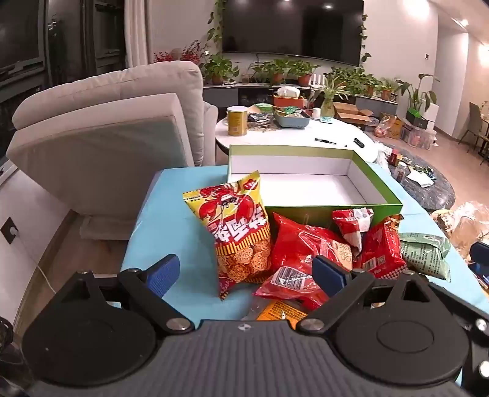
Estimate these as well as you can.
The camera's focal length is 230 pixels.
Want the green packet at (423, 251) closer to the image centre? Push it from which side, right or left?
Answer: Right.
Would the green packet at (423, 251) mostly fit inside a crop of the image's left half?
Answer: No.
